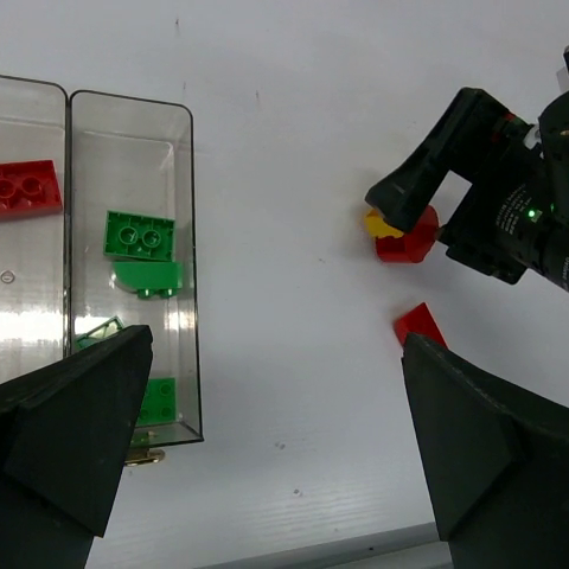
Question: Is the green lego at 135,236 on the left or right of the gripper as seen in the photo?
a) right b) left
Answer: b

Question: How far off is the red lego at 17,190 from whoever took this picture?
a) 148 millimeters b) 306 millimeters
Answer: b

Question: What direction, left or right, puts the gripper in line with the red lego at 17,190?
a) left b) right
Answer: a

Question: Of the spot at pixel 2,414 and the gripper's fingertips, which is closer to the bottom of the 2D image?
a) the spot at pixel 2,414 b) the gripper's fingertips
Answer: a

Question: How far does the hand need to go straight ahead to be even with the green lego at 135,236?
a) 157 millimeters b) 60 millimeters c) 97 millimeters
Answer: a

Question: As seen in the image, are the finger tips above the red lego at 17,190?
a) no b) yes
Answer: a

